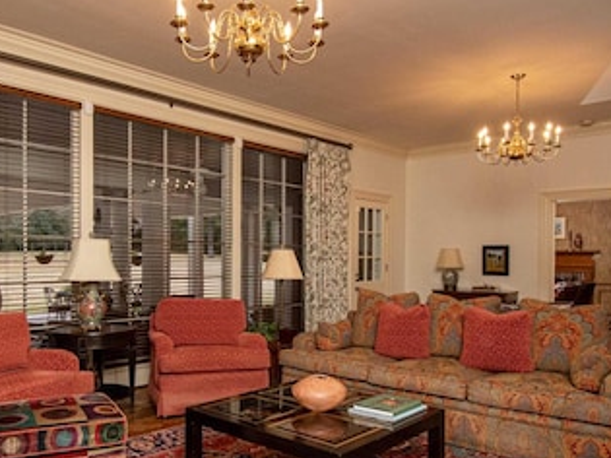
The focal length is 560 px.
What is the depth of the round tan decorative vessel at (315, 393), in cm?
296.7
